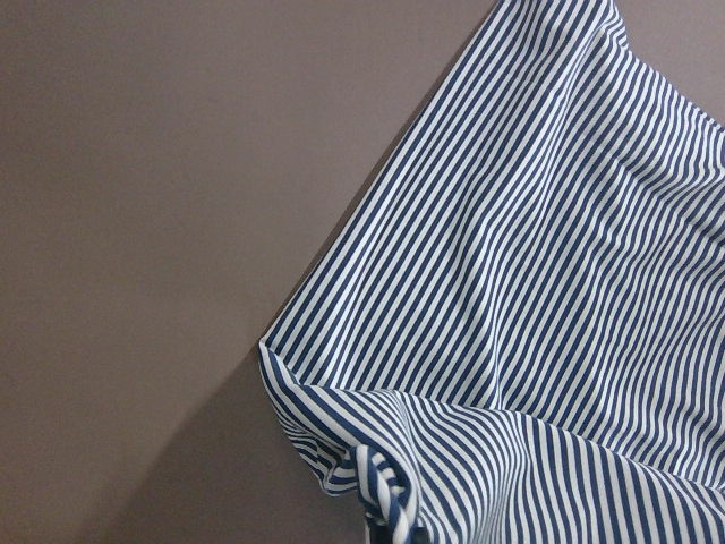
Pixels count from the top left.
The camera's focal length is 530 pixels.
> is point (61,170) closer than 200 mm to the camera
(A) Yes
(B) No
B
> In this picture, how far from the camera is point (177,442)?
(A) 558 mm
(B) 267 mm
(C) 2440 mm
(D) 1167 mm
B
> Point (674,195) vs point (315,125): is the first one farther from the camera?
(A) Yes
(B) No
A
